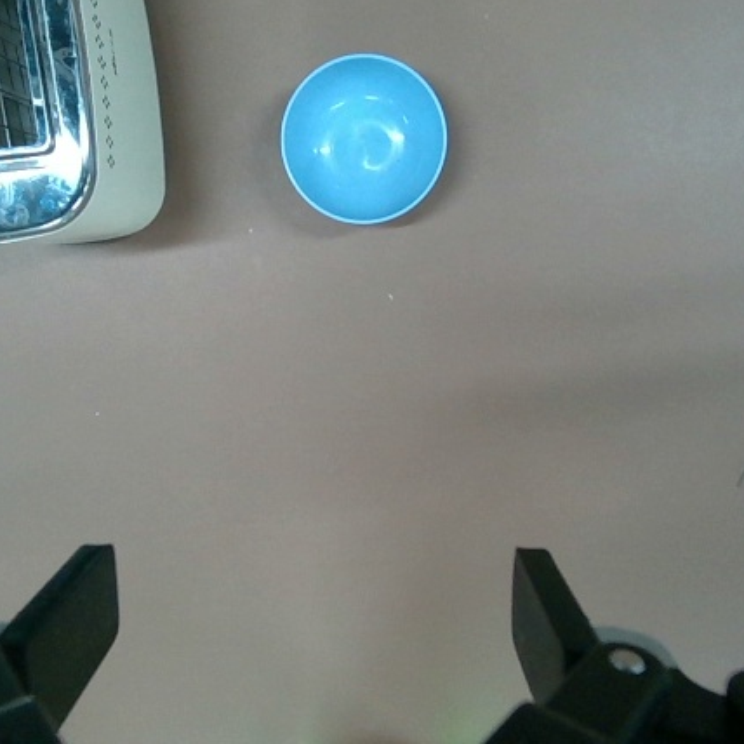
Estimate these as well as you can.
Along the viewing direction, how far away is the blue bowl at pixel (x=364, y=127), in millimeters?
579 mm

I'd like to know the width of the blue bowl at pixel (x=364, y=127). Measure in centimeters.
13.5 cm

